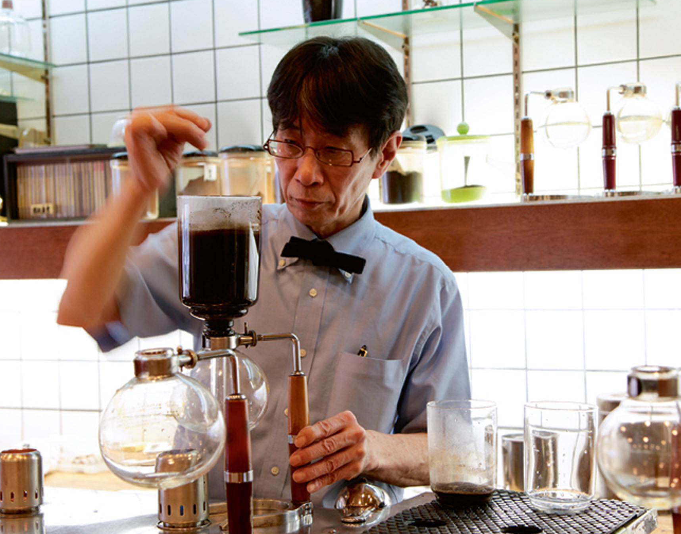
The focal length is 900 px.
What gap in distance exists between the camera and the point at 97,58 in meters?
3.05

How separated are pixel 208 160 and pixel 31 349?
3.57 ft

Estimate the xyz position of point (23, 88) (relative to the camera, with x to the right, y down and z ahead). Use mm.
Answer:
(-1095, -616, 3111)

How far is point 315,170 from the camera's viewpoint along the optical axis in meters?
1.53

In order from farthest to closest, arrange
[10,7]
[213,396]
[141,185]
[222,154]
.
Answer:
1. [10,7]
2. [222,154]
3. [141,185]
4. [213,396]

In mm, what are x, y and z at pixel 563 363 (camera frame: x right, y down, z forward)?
(629, 271, 2561)

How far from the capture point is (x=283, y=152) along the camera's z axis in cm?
155

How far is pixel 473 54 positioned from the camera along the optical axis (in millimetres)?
2581

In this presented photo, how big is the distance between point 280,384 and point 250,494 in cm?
62

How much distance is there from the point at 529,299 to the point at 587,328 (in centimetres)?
18

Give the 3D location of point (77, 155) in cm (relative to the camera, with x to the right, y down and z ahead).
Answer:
(-81, -34, 278)

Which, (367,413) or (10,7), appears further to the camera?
(10,7)

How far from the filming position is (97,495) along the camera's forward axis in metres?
1.53

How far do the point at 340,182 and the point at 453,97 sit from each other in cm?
113

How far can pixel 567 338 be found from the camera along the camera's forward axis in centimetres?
256

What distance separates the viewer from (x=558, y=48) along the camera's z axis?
8.17 feet

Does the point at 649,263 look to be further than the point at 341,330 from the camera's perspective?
Yes

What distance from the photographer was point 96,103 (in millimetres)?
3053

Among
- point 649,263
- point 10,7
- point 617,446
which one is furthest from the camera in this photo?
point 10,7

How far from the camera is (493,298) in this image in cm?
265

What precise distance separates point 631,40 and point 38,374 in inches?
87.1

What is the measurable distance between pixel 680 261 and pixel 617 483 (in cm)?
142

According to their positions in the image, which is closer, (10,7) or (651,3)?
(651,3)
